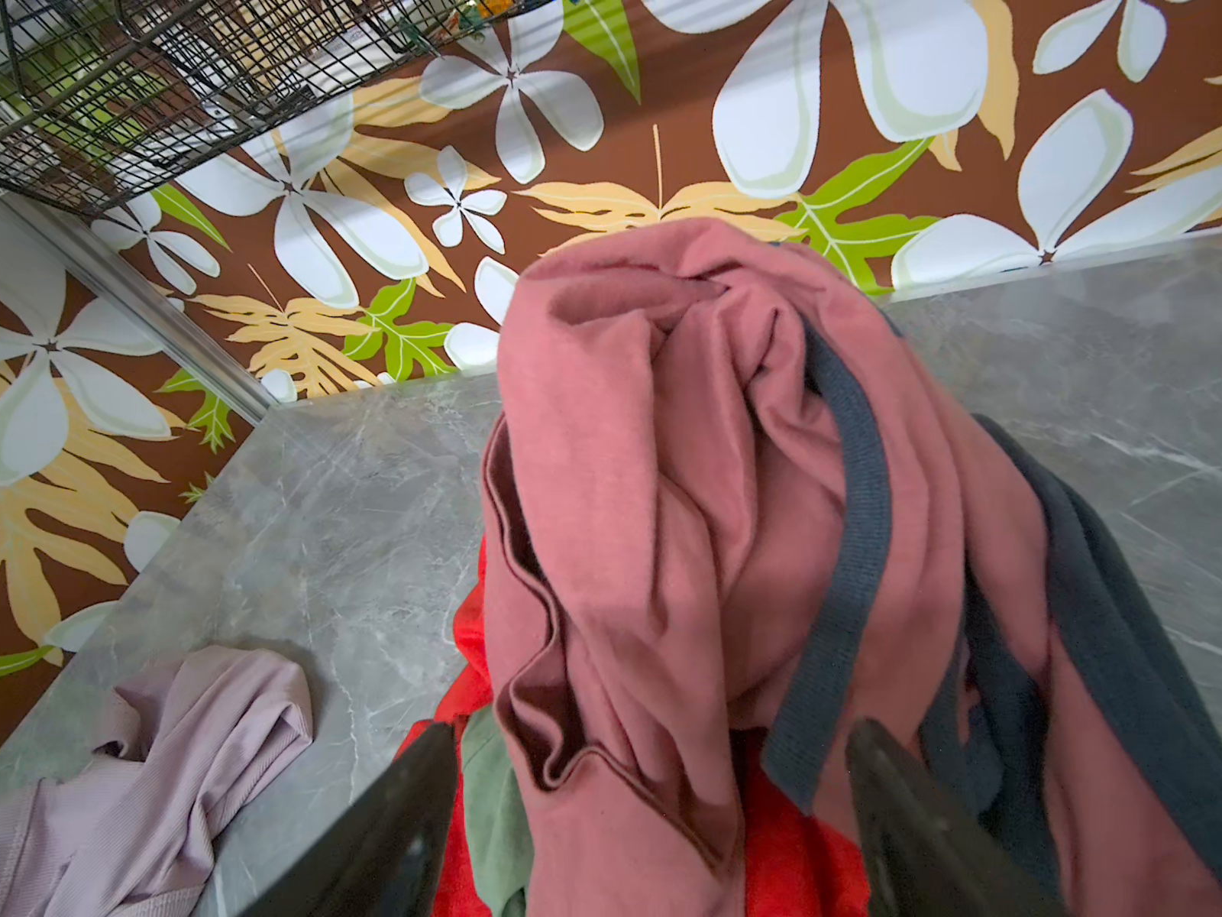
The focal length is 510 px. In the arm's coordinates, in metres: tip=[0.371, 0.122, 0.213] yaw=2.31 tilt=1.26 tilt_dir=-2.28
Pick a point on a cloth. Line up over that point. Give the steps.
Cloth: pixel (95, 845)
Where the gripper would land: (758, 854)
Error right in the image ≈ -0.411 m
Error up in the image ≈ 0.031 m
Image right, in the arm's axes = (cos(yaw), sin(yaw)) = (cos(2.31), sin(2.31)) = (-0.674, 0.739)
Image up, in the arm's axes = (-sin(yaw), cos(yaw)) = (-0.739, -0.674)
Move = error right × image right + error up × image up = -0.411 × (-0.674, 0.739) + 0.031 × (-0.739, -0.674) = (0.254, -0.325) m
Target = tip + move = (0.371, 0.122) + (0.254, -0.325) = (0.625, -0.203) m
Distance to move = √(0.254² + (-0.325)²) = 0.412 m
Lined up before moving (within 0.02 m)? 0.412 ≥ 0.02, so no
